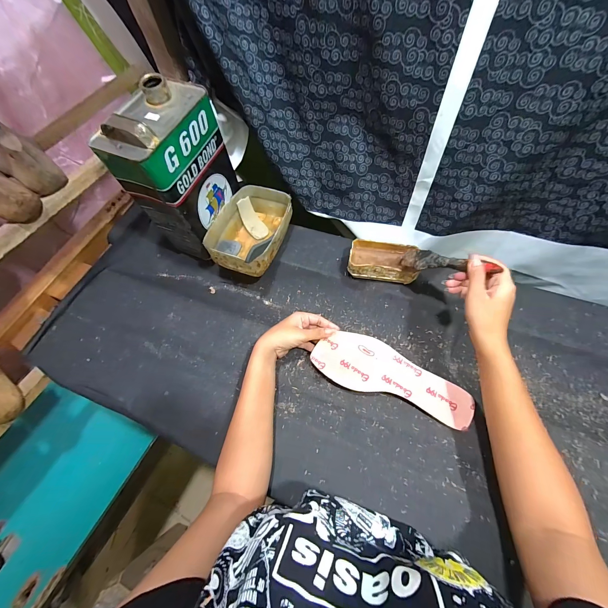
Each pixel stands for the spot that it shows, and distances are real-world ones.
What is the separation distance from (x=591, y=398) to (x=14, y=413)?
94.6 centimetres

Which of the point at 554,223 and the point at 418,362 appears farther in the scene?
the point at 554,223

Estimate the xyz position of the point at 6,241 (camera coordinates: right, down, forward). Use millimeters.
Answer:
(-423, -88, 379)

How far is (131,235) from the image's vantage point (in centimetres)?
57.9

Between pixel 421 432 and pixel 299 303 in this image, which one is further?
pixel 299 303

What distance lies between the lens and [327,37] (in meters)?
0.418

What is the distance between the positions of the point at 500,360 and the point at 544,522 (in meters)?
0.157

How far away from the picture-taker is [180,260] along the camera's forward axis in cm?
60.2

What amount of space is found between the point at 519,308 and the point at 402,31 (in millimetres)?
469

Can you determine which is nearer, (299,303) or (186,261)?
(299,303)

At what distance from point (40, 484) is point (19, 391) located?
32.6 centimetres

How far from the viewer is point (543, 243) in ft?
1.966

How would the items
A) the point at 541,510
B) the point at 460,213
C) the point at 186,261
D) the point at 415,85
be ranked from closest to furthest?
the point at 541,510
the point at 415,85
the point at 460,213
the point at 186,261

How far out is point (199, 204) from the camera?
1.527 feet

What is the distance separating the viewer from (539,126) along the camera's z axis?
1.335 ft

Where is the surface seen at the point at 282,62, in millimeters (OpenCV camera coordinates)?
(-39, -439, 484)

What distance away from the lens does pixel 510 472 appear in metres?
0.298

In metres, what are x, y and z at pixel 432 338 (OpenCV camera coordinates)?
(0.229, 0.062, 0.474)

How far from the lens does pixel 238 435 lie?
354 millimetres

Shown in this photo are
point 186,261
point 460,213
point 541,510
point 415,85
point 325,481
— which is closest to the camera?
point 541,510

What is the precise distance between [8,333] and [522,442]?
82.7 cm

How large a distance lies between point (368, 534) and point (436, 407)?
0.645ft

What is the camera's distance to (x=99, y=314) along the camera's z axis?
511mm
